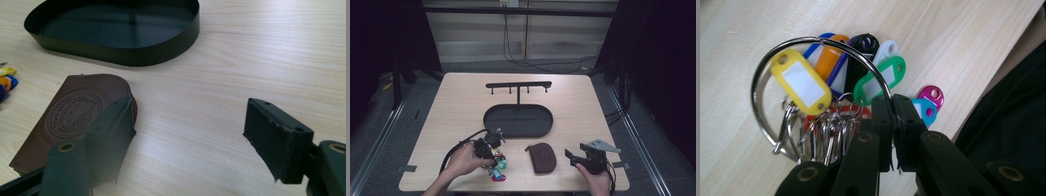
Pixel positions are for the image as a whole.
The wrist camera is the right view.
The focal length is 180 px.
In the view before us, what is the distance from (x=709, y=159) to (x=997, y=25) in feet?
0.778

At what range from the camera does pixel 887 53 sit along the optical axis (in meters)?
0.123

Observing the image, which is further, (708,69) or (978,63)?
(978,63)

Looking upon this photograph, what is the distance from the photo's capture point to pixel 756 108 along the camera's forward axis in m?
0.113

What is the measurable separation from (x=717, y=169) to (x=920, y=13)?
0.176 m

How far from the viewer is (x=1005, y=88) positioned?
20.9 cm

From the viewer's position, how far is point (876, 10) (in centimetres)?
12.3

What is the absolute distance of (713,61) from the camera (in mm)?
103

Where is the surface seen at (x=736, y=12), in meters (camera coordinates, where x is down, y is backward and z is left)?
(-0.050, -0.102, 0.079)

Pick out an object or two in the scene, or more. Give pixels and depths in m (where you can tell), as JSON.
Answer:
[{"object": "wooden table", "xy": [952, 36], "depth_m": 0.142}, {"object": "large metal key ring", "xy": [818, 40]}]

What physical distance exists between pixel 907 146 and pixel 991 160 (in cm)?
18.8

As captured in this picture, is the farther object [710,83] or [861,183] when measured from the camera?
[710,83]

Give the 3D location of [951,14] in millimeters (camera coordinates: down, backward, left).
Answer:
(-65, -138, -62)

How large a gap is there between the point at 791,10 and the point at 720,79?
0.196 ft

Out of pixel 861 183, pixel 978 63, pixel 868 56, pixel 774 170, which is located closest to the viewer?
pixel 861 183

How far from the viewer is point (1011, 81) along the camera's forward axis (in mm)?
211

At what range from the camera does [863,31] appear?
0.403ft

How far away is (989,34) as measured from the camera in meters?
0.150
